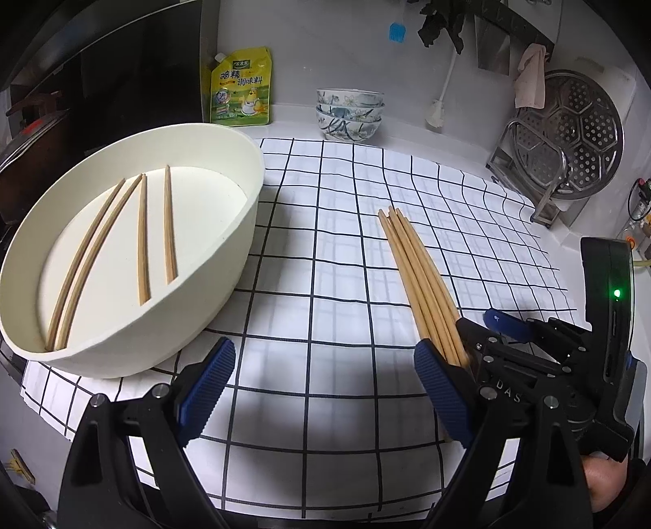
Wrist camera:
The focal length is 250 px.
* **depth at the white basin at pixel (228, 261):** 13.7 cm
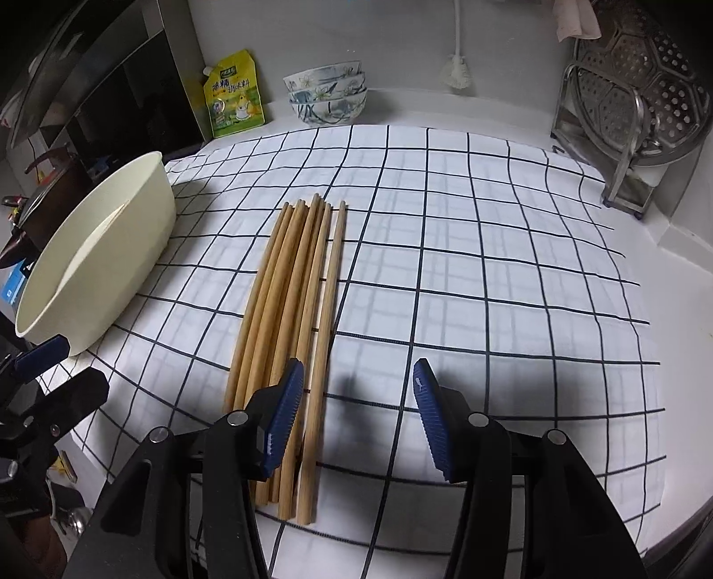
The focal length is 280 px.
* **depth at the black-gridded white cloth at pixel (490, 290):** 17.3 cm
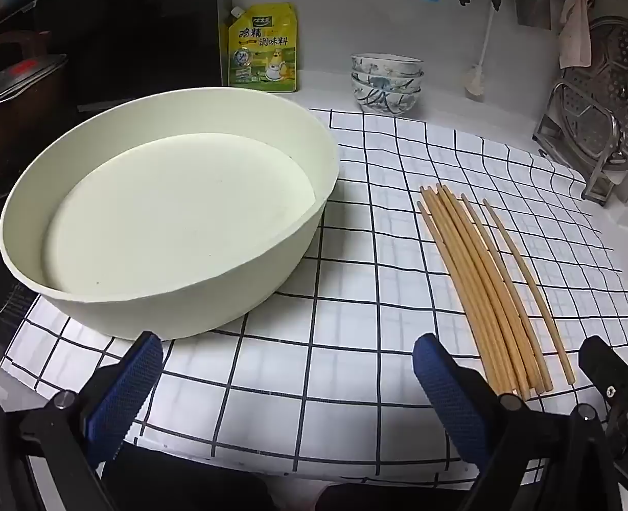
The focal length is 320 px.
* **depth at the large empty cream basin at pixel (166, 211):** 24.9 cm
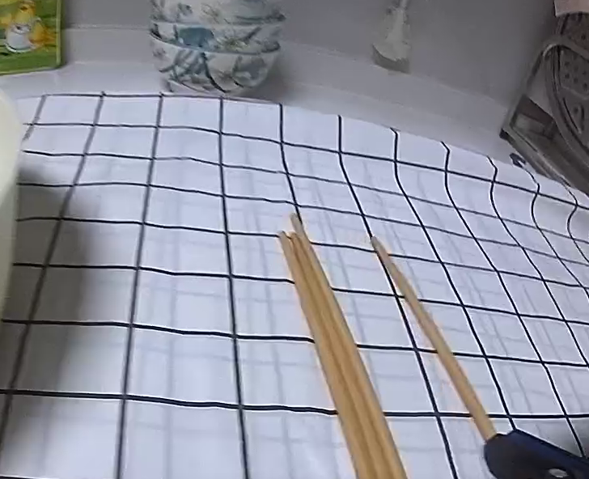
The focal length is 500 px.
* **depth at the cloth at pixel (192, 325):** 22.1 cm
